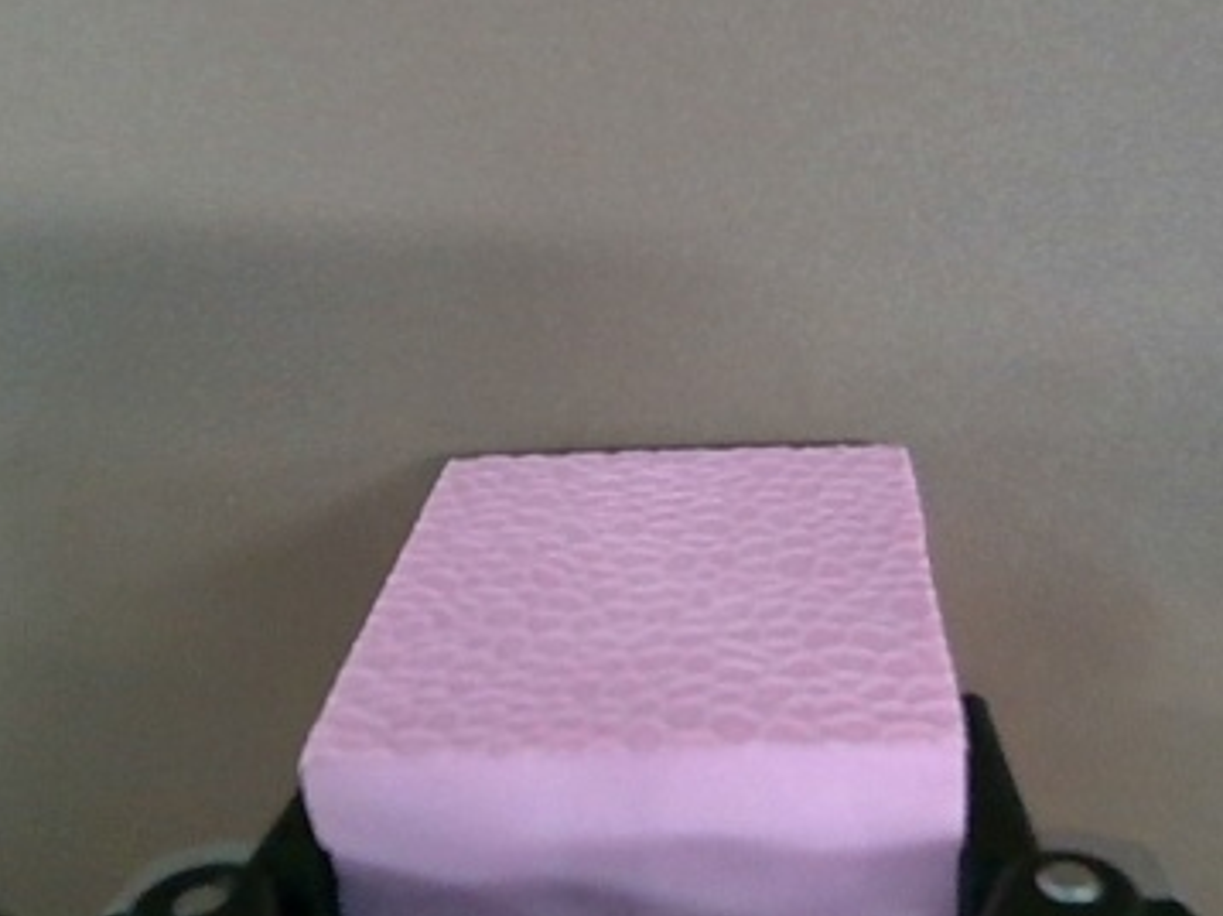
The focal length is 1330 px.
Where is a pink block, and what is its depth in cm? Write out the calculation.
Position in the image: (633, 757)
Edges: (302, 763), (961, 763)
Size in the image = 961 − 302 = 659 px
True size ≈ 6.0 cm
Distance from the camera = focal length × true size / size in the image = 1330 × 6.0 / 659 = 12.1 cm
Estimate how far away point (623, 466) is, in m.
0.181
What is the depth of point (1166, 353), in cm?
18.3
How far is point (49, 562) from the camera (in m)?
0.195
